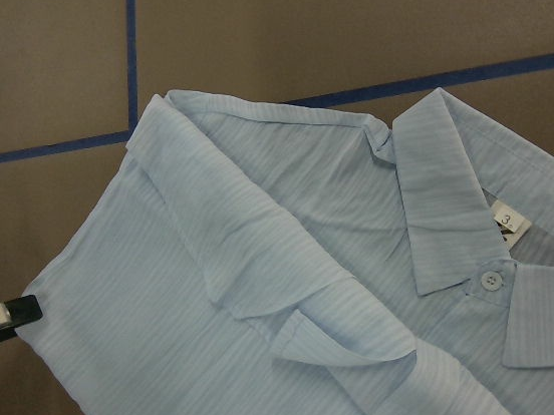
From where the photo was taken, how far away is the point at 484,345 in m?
0.29

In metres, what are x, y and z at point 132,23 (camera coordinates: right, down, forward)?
(-0.130, -0.167, 0.424)

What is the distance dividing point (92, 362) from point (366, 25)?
34.7cm

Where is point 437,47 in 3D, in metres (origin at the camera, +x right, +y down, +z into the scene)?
(0.111, -0.111, 0.320)

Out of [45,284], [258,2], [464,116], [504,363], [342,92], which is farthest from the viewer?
[45,284]

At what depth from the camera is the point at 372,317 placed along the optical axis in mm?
288

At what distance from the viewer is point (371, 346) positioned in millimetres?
284

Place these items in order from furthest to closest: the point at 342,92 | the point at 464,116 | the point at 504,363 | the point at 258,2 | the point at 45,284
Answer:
the point at 45,284 → the point at 258,2 → the point at 342,92 → the point at 464,116 → the point at 504,363

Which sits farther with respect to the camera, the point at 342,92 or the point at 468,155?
the point at 342,92

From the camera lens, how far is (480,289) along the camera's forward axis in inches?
11.47

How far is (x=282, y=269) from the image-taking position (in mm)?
317

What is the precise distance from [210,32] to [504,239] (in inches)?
11.02

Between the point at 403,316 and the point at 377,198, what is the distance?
81 mm

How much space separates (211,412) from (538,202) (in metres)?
0.27

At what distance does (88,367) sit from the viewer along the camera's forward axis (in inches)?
15.44

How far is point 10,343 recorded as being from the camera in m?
0.43

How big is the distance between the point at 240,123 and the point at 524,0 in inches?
8.46

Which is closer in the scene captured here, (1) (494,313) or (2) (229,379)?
(1) (494,313)

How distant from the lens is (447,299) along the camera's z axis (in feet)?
0.98

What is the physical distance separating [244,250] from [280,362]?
8.5 centimetres

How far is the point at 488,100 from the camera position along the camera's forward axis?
30.6cm

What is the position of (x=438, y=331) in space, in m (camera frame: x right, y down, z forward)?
(0.104, 0.080, 0.298)

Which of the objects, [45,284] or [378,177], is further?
[45,284]
